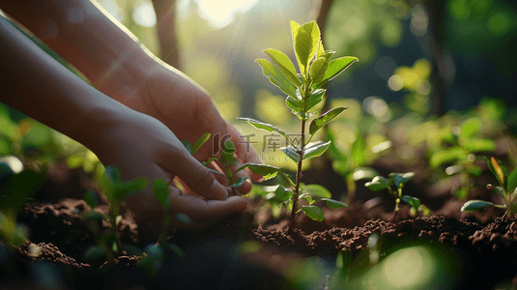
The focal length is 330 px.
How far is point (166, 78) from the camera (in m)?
0.472
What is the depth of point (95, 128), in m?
0.334
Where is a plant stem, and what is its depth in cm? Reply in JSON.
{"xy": [298, 176], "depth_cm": 34.1}
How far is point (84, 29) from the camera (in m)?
0.461
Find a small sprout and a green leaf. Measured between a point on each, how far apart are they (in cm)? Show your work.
Small sprout: at (301, 107), depth ≈ 32.7 cm
Green leaf: at (306, 44), depth ≈ 31.0 cm
Difference across the image ≈ 5.8 cm
Depth difference = 32.7 − 31.0 = 1.7 cm
Total distance = √(difference across the image² + depth difference²) = √(5.8² + 1.7²) = 6.0 cm
